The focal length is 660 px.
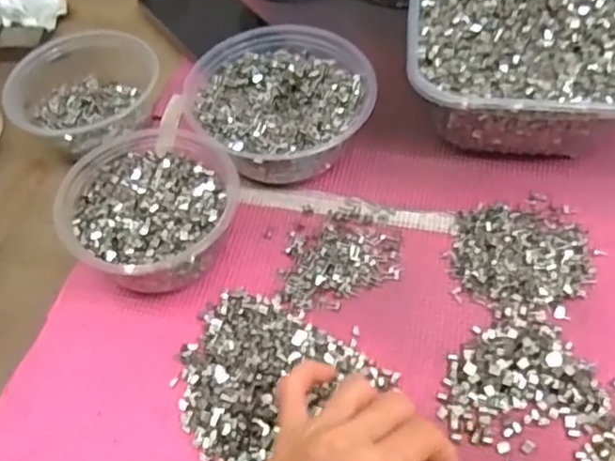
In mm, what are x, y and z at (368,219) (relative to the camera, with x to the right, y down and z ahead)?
(44, -8, 474)

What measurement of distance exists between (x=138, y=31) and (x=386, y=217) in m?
0.339

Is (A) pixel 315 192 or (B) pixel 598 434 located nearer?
(B) pixel 598 434

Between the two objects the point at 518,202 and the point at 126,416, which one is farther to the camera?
the point at 518,202

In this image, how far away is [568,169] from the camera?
1.600 feet

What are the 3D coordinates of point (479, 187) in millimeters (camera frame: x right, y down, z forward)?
(127, -32, 488)

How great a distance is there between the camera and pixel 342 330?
1.387 ft

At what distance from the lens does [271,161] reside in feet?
1.479

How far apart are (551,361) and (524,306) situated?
43 millimetres

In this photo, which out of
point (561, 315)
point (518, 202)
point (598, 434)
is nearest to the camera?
point (598, 434)

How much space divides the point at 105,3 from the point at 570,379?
1.813 ft

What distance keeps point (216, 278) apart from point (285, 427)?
5.80 inches

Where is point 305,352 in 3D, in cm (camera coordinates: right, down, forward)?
(-0.1, 7.6, 41.0)

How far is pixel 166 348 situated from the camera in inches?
16.56

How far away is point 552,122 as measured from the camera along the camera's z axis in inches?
17.79

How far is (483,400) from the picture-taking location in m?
0.388

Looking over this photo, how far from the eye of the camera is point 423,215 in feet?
1.564

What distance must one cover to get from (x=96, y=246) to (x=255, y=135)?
5.02 inches

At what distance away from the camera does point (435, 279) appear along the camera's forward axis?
442 millimetres

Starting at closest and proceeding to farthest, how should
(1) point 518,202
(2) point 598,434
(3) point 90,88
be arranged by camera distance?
(2) point 598,434 < (1) point 518,202 < (3) point 90,88

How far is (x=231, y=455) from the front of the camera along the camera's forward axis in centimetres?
37.6

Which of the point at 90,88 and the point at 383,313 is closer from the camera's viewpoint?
the point at 383,313

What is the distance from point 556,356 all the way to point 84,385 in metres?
0.290
